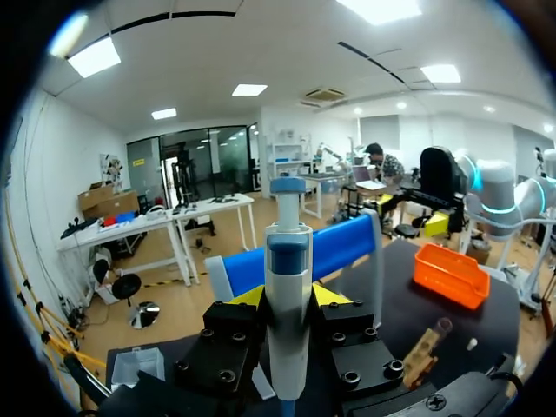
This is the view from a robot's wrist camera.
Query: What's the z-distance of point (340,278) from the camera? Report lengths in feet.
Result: About 1.4 ft.
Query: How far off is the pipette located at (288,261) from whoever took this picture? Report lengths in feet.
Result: About 0.3 ft.
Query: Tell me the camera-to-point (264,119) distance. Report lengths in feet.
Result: About 14.2 ft.
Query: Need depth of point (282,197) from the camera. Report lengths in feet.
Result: About 0.3 ft.
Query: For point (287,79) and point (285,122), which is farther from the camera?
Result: Point (285,122).
